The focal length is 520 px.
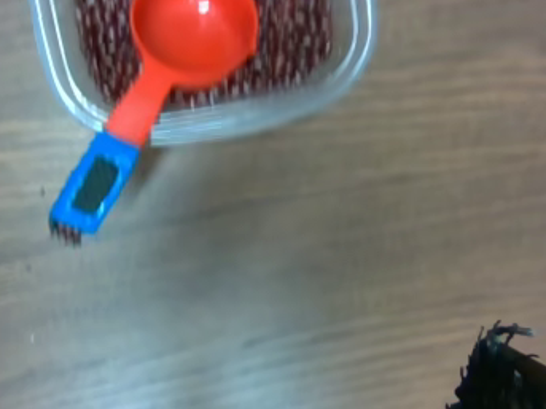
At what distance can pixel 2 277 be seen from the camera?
318mm

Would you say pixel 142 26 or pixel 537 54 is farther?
pixel 537 54

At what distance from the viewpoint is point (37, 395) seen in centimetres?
33.8

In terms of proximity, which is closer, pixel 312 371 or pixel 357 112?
pixel 357 112

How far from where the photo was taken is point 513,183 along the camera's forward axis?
1.158ft

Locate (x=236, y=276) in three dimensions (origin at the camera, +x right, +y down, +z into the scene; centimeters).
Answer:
(-2.5, 4.6, 33.9)

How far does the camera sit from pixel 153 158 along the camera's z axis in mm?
315

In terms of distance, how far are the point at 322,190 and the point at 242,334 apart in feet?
0.36

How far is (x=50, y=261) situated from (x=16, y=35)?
14.1cm

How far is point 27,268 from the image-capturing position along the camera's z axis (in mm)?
319

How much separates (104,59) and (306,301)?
0.652 ft

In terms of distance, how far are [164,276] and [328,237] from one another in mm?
109

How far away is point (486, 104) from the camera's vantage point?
339mm

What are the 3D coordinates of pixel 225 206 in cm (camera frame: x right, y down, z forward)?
(-3.1, 0.1, 32.8)

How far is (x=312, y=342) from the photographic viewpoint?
35.7 centimetres

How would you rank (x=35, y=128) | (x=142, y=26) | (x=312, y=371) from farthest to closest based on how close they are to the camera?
(x=312, y=371)
(x=35, y=128)
(x=142, y=26)

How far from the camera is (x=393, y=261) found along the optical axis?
35.3 centimetres

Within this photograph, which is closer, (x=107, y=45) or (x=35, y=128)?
(x=107, y=45)

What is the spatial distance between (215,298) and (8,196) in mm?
147

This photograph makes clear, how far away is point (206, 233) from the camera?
1.084 ft

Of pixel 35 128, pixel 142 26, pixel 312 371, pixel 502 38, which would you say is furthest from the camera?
pixel 312 371

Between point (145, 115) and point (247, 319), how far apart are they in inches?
6.56

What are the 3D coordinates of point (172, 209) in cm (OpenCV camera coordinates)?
(-6.4, 0.3, 32.4)
